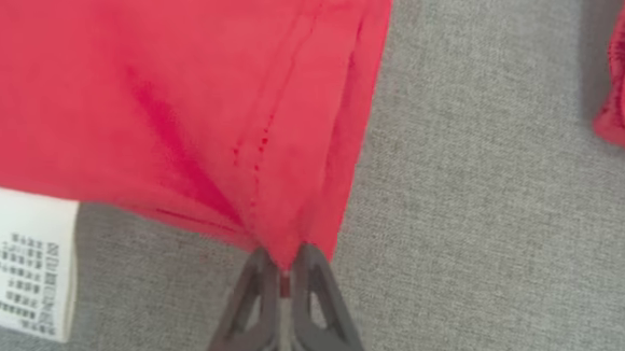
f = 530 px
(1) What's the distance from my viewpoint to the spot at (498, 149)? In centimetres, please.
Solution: 19.3 centimetres
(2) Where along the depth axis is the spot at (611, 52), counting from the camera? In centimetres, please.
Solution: 19.0 centimetres
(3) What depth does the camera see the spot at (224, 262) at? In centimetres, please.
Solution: 16.6 centimetres
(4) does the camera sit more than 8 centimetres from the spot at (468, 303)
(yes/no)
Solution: yes
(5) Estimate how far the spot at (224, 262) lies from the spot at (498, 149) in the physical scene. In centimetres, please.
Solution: 10.6 centimetres
